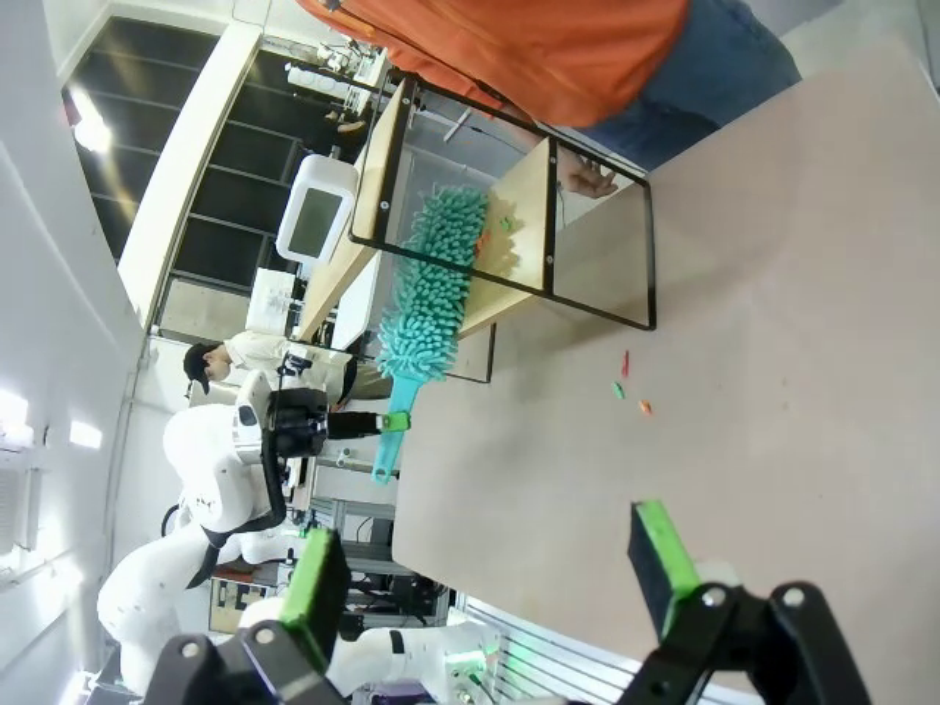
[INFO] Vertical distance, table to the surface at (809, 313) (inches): 0
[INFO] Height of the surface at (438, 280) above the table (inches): 8
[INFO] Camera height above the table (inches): 17
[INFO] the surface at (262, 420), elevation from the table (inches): 15
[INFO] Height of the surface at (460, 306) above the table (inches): 7
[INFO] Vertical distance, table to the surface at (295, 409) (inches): 13
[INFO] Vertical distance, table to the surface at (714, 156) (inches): 0
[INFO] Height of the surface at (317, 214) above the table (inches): 15
